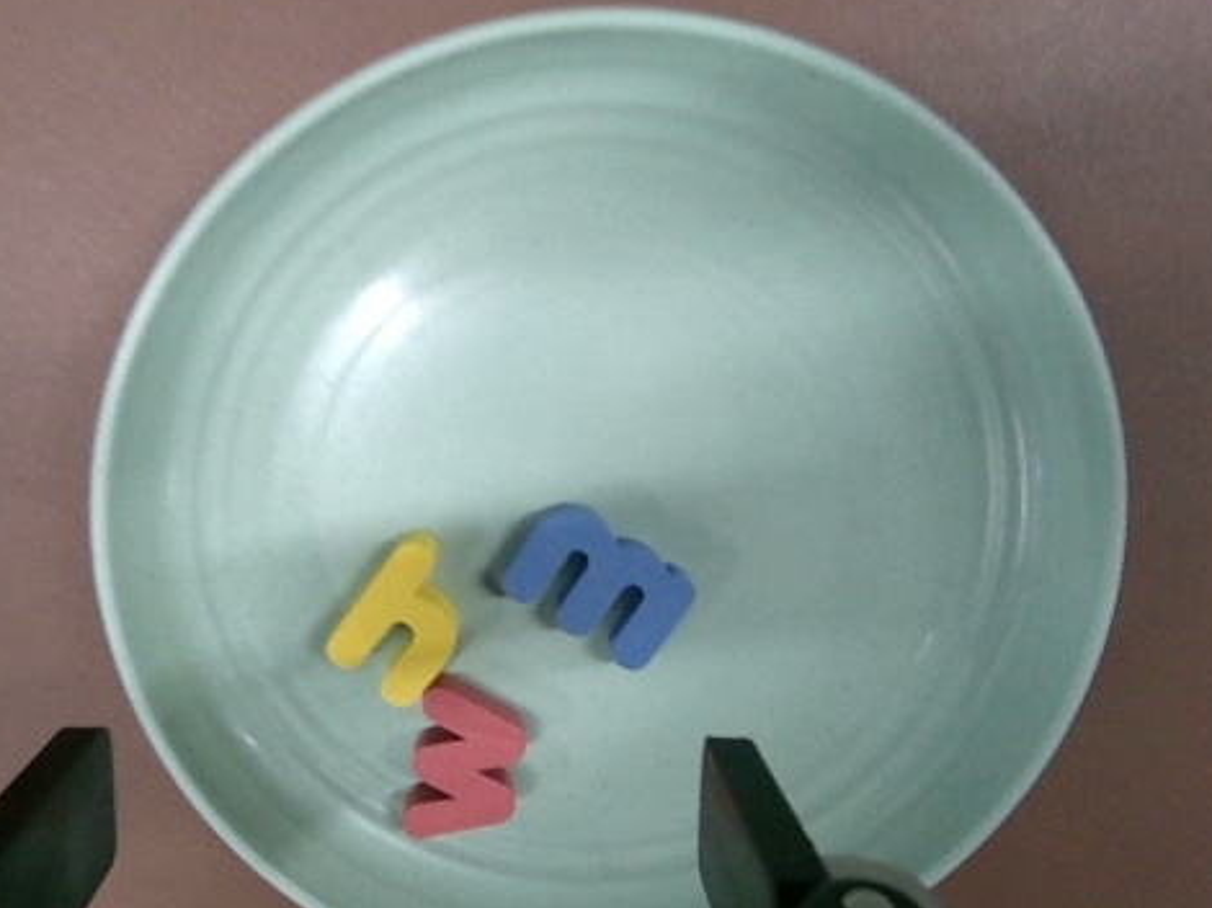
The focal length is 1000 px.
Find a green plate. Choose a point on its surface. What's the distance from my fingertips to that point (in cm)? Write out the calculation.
Where the fingertips would meet: at (409, 786), depth ≈ 16.4 cm
Green plate: at (671, 243), depth ≈ 20.3 cm
Ahead = object depth − fingertip depth = 20.3 − 16.4 = 3.9 cm
Right of the fingertips ≈ 5.1 cm
Down from the fingertips ≈ -9.6 cm
Total distance = √(ahead² + right² + down²) = √(3.9² + 5.1² + (-9.6)²) = 11.5 cm
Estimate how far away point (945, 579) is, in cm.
20.9
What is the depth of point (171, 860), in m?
0.238
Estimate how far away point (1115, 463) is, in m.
0.185
